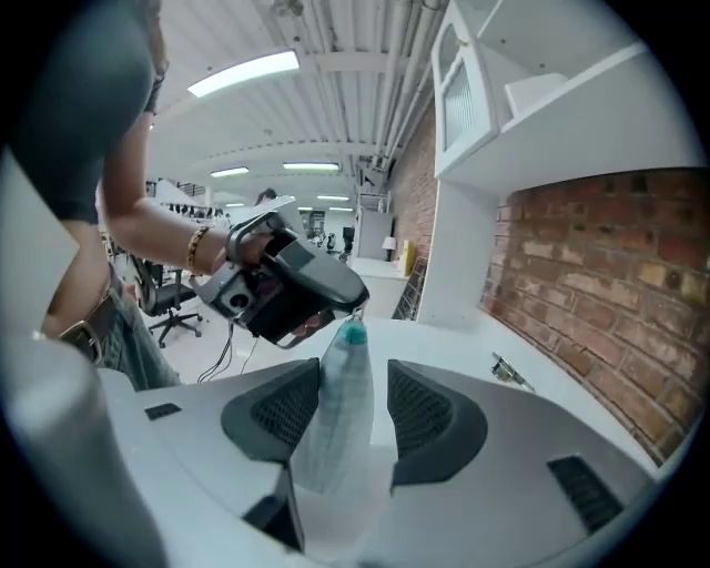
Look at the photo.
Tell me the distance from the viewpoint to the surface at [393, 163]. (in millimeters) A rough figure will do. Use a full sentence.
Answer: The surface at [393, 163] appears at a camera distance of 3028 mm.
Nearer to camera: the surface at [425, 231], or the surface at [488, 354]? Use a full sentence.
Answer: Out of the surface at [425, 231] and the surface at [488, 354], closest to the camera is the surface at [488, 354].
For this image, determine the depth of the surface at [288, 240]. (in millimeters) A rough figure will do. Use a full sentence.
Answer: Along the camera's viewing axis, the surface at [288, 240] is 147 mm out.
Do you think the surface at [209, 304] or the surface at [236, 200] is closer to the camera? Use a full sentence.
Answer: Between the surface at [209, 304] and the surface at [236, 200], the lens is nearest to the surface at [209, 304].
